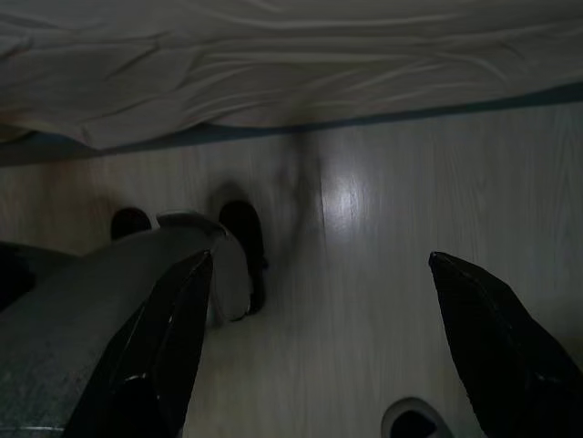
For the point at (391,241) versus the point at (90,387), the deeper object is the point at (391,241).
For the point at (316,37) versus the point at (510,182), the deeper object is the point at (510,182).
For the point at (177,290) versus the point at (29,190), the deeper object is the point at (29,190).
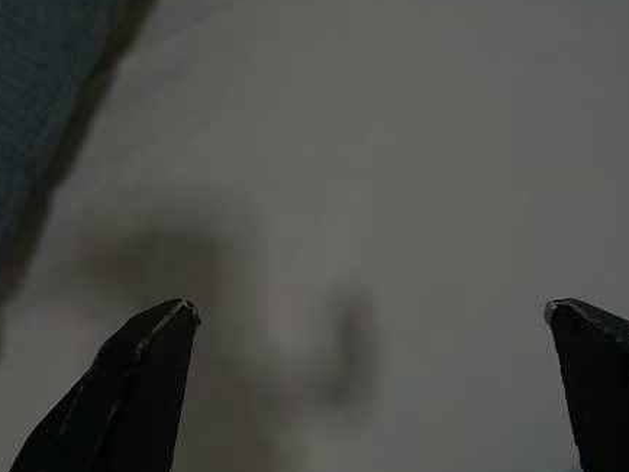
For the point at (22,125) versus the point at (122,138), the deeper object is the point at (122,138).
